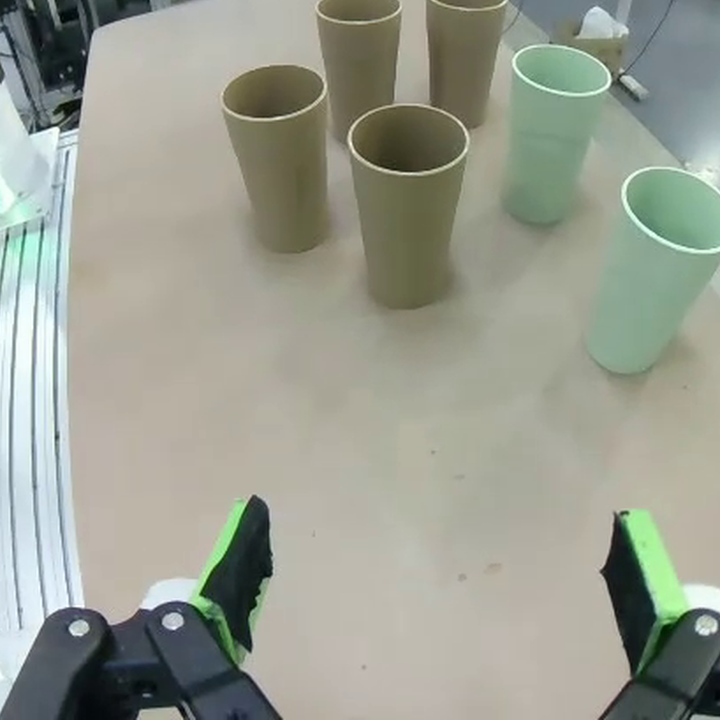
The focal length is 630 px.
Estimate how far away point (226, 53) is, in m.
0.832
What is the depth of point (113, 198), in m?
0.644
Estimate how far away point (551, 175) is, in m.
0.559
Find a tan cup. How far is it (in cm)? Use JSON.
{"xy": [277, 138], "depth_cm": 46.8}
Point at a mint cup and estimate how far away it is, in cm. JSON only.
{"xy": [671, 257], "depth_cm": 38.1}
